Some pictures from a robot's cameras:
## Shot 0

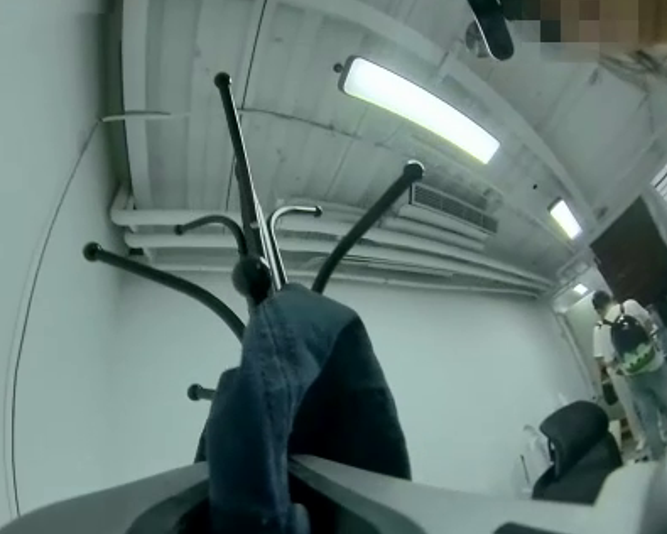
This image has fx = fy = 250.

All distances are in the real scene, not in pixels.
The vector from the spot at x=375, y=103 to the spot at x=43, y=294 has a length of 5.1 ft.
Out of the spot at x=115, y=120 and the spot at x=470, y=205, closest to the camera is the spot at x=115, y=120.
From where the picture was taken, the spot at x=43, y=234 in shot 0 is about 1.5 ft away.
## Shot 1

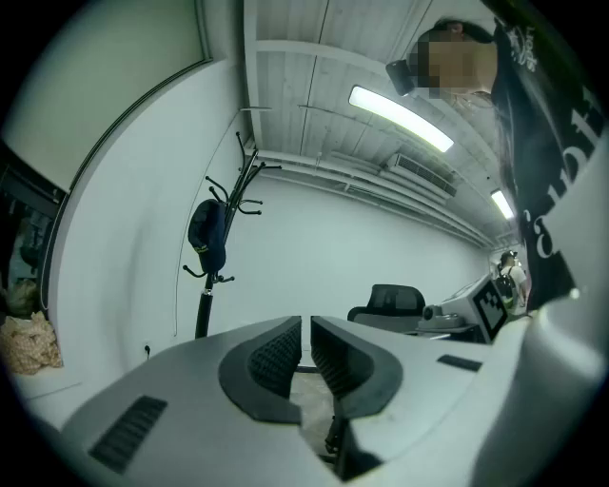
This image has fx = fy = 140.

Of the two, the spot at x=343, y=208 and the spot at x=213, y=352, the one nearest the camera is the spot at x=213, y=352.
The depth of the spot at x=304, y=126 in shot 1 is 4.8 ft.
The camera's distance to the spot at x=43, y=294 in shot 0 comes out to 1.5 ft.
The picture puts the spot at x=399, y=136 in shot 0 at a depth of 5.7 ft.
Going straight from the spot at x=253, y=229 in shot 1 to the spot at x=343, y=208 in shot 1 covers 4.3 ft.
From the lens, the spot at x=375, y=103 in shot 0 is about 4.0 ft away.
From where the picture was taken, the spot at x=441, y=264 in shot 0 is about 7.9 ft away.
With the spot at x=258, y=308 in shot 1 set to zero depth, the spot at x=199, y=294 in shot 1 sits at -1.1 ft.
